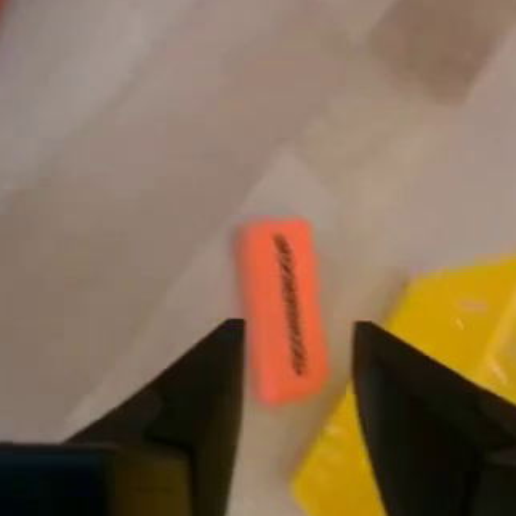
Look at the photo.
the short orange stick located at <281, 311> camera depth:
0.159m
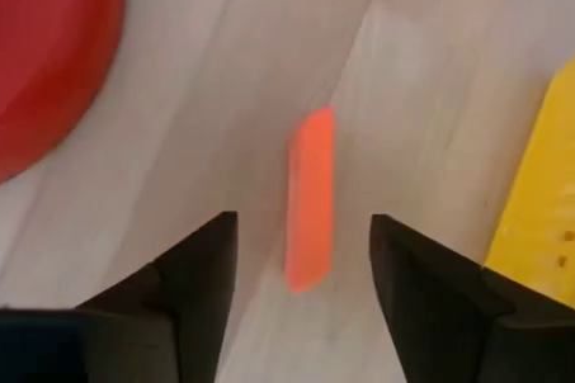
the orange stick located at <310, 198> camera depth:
0.139m
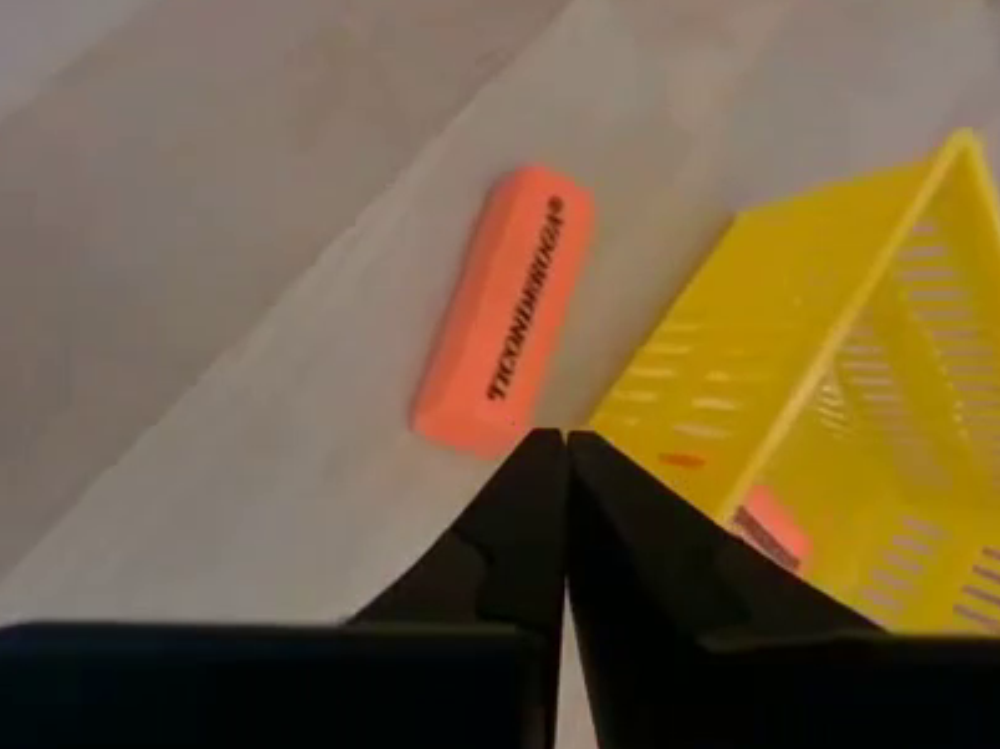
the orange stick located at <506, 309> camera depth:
0.161m
